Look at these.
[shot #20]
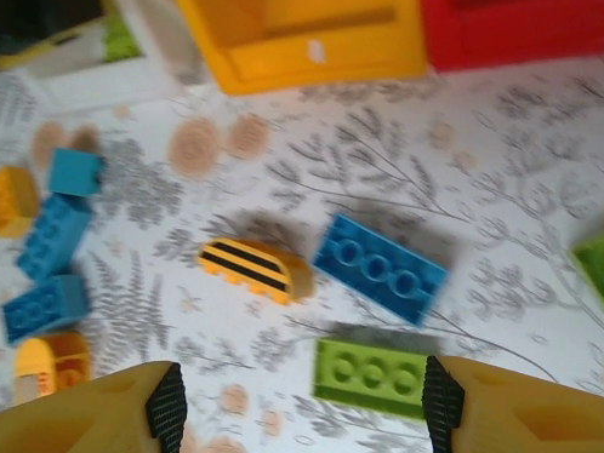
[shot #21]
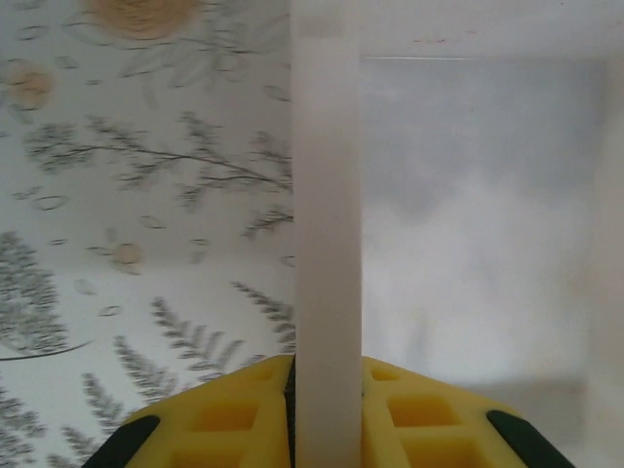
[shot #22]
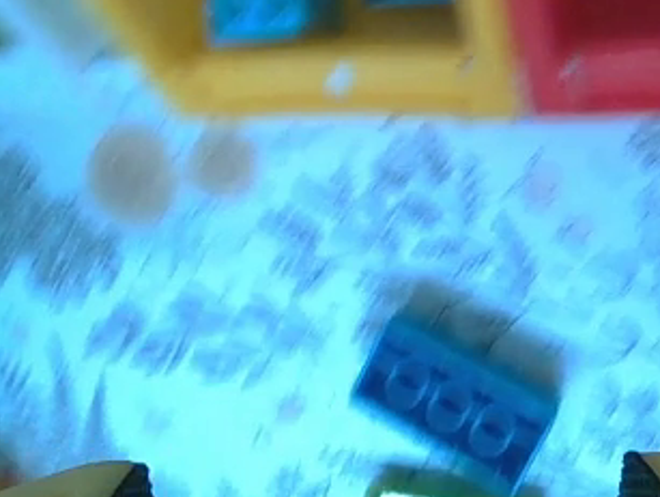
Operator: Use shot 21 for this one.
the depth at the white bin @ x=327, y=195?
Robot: Around 2.4 inches.
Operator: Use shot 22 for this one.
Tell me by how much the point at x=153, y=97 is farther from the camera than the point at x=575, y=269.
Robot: Around 1.8 inches.
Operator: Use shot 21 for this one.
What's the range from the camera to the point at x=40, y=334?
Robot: Around 5.3 inches.
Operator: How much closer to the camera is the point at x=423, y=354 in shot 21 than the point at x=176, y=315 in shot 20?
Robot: 6.7 inches.
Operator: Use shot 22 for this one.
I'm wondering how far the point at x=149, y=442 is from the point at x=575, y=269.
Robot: Around 7.5 inches.
